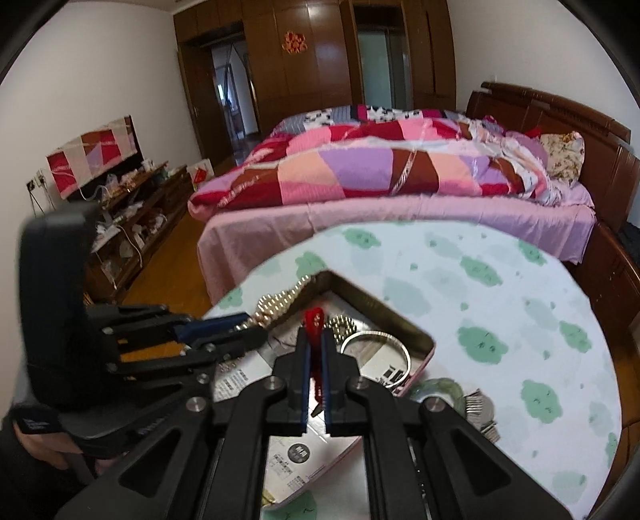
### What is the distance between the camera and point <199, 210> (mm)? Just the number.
861

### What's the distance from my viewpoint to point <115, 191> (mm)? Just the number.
1213

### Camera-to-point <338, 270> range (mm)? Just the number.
332

